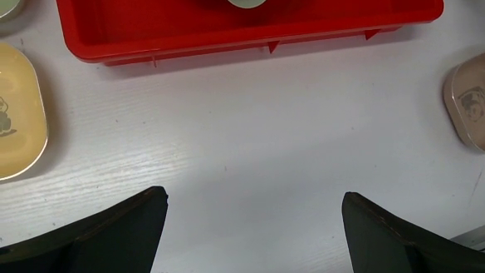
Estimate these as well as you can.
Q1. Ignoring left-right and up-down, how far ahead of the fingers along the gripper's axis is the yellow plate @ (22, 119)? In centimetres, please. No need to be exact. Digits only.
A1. 17

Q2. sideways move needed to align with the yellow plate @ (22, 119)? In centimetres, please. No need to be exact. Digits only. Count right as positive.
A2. -26

